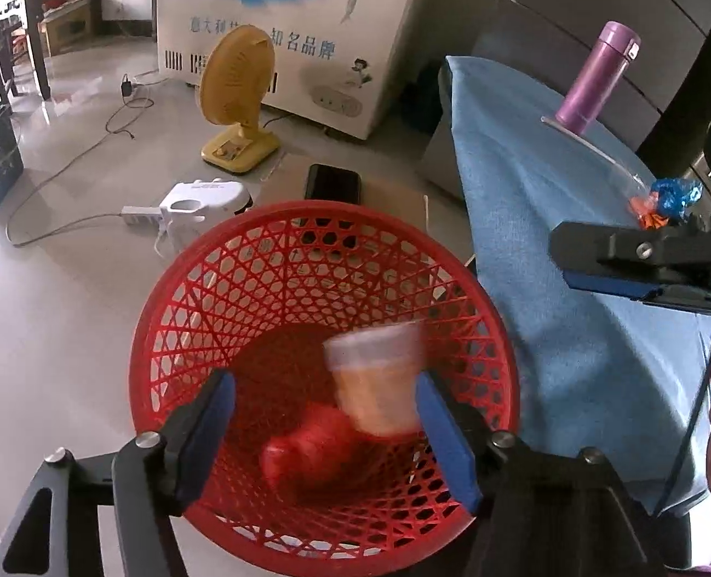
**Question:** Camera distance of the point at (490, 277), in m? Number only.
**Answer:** 0.265

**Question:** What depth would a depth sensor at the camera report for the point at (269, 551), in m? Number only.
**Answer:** 0.120

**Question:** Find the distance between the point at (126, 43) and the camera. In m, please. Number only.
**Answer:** 1.433

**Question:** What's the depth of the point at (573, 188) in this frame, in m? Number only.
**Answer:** 0.280

